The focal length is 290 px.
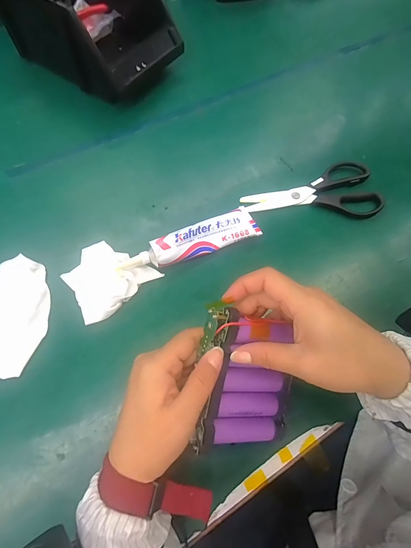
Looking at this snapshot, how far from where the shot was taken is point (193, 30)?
0.538 m

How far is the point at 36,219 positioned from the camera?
1.244 ft

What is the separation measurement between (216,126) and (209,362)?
0.359 meters

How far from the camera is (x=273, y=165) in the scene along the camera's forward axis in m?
0.418

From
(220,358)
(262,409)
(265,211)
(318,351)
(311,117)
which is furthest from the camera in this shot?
(311,117)

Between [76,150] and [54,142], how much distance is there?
0.112 ft

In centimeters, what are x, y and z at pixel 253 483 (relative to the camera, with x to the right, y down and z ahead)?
(4.4, 18.9, 27.2)

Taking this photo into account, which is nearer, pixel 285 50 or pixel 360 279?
pixel 360 279

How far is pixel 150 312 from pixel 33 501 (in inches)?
7.43

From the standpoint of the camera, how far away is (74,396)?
296mm

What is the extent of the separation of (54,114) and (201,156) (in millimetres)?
229

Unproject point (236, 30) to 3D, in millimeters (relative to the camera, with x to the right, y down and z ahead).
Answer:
(59, -455, 531)

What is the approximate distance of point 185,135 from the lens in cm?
42.7

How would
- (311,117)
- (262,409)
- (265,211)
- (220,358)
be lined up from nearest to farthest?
1. (220,358)
2. (262,409)
3. (265,211)
4. (311,117)

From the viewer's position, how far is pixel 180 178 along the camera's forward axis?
39.9 centimetres

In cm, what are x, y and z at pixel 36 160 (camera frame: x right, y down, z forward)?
(-23.5, -15.9, 40.7)

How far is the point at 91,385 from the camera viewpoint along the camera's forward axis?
300mm

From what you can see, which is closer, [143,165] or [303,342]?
[303,342]

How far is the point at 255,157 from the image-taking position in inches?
16.60

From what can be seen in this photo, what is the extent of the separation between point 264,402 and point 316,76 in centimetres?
53.5

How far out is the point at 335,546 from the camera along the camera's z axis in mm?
329

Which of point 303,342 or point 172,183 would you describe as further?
point 172,183

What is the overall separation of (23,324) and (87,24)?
0.475 meters
